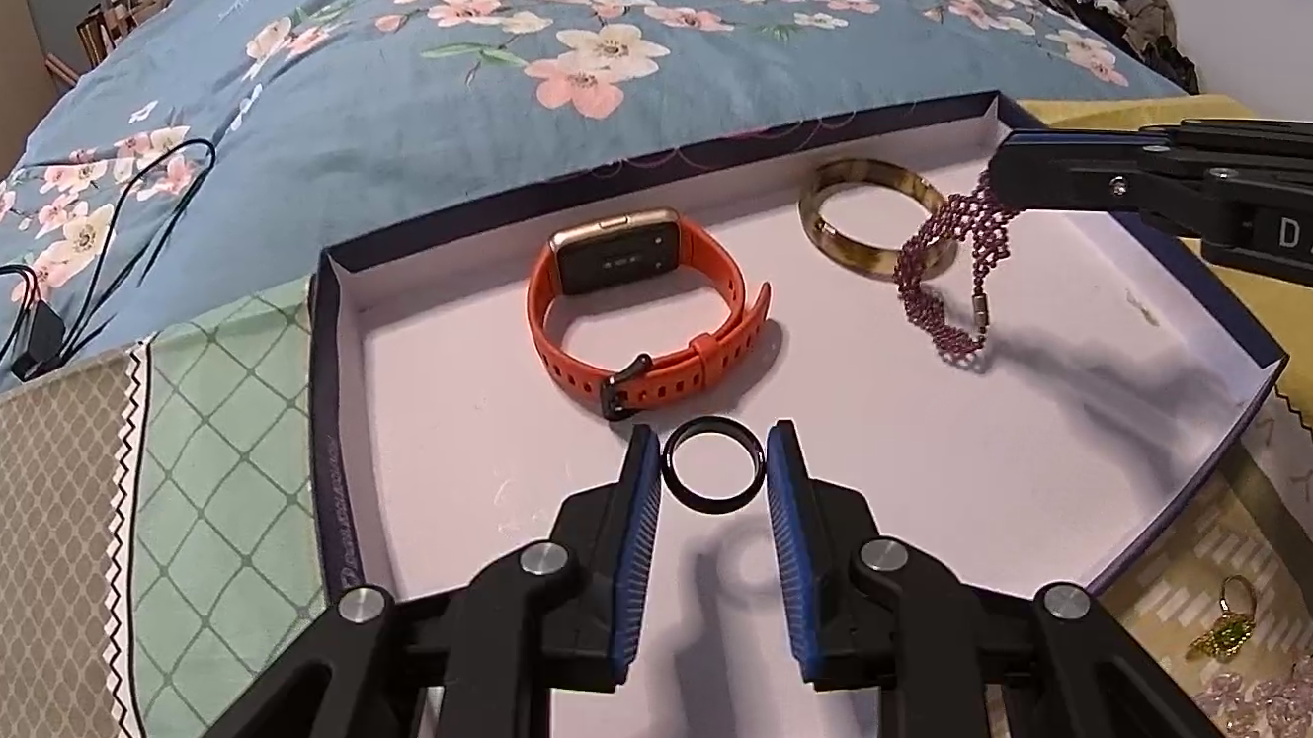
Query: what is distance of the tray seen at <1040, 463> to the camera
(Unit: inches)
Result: 6.4 in
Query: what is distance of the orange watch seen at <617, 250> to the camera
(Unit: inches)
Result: 7.6 in
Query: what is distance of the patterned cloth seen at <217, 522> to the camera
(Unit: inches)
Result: 5.2 in
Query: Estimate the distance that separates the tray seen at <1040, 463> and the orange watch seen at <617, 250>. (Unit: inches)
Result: 5.9 in
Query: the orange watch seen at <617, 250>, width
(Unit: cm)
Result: 6.7 cm
